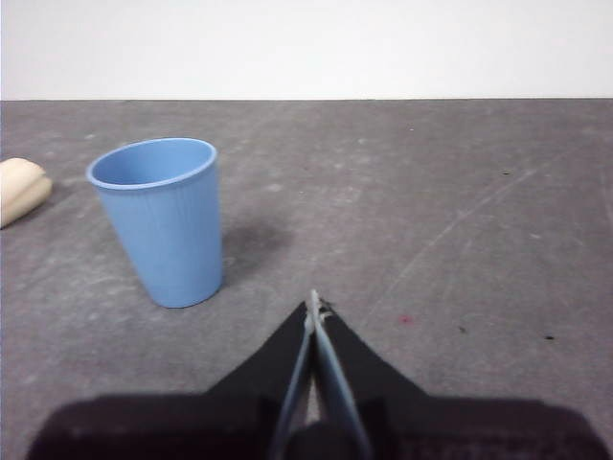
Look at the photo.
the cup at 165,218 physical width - 2.7 in
